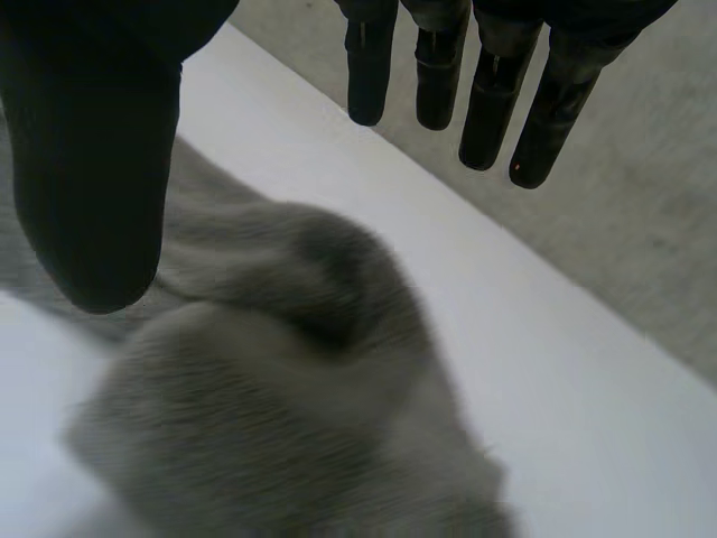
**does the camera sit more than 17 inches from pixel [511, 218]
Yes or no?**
Yes.

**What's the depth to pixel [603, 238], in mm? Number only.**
597

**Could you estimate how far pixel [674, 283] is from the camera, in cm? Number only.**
57.2

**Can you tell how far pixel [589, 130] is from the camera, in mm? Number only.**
566

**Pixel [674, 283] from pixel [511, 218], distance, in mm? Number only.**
224

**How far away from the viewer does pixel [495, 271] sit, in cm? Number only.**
53.5

